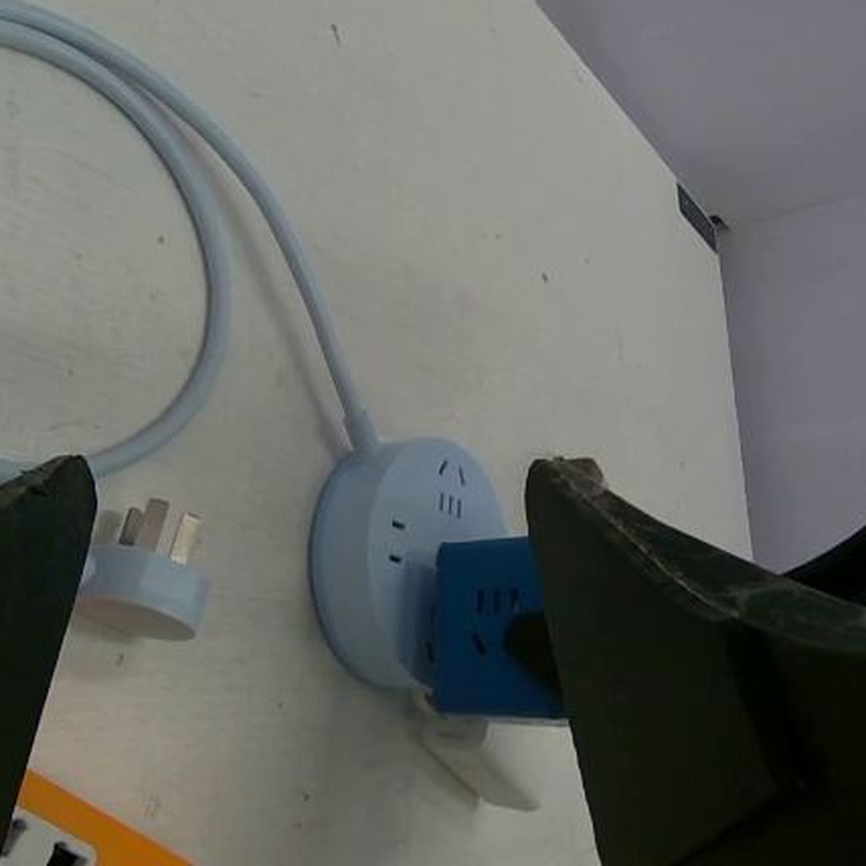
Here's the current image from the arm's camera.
(1) Pushing the flat three-pin plug at (144,581) in a straight line until it touches the blue cube plug at (490,628): which way does the flat three-pin plug at (144,581) travel in the camera's view, left or right?
Solution: right
(2) If the flat three-pin plug at (144,581) were reflected across the gripper in the camera view, which side of the gripper would it end up on, right or left?
Solution: right
